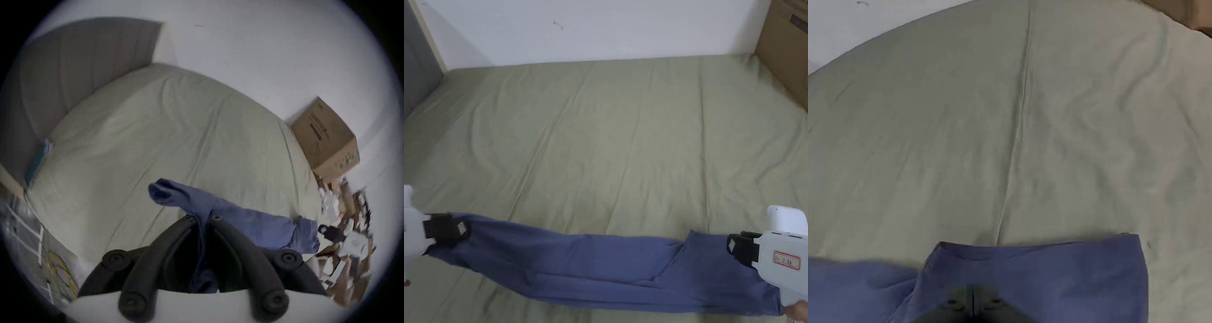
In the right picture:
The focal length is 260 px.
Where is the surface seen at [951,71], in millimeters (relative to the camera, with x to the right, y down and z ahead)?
(-107, -173, 459)

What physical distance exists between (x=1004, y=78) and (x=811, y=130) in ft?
1.49

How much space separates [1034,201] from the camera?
23.9cm

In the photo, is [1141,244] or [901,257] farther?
[901,257]

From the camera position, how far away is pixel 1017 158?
0.915 feet

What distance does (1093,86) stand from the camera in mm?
340

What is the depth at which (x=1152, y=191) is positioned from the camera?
0.726ft

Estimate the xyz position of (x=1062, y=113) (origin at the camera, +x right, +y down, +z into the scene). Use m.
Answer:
(0.065, -0.059, 0.313)

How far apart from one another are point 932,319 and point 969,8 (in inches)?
36.61

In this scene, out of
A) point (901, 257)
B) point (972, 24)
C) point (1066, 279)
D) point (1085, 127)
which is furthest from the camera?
point (972, 24)

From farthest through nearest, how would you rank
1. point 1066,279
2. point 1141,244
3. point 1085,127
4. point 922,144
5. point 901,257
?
point 922,144, point 1085,127, point 901,257, point 1141,244, point 1066,279

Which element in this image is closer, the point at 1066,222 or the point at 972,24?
the point at 1066,222

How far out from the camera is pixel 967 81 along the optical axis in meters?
0.41

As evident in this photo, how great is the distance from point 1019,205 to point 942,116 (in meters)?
0.19

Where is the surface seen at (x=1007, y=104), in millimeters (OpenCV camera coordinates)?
(-3, -78, 347)

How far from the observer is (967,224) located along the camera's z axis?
23.5 cm

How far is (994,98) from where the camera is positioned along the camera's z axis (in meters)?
0.36

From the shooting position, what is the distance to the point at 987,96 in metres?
0.37

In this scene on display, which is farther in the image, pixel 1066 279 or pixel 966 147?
pixel 966 147

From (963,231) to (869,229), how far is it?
11.6 centimetres

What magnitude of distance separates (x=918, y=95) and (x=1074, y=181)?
0.32 meters

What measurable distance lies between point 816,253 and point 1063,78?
0.41m

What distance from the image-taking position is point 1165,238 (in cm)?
19.0
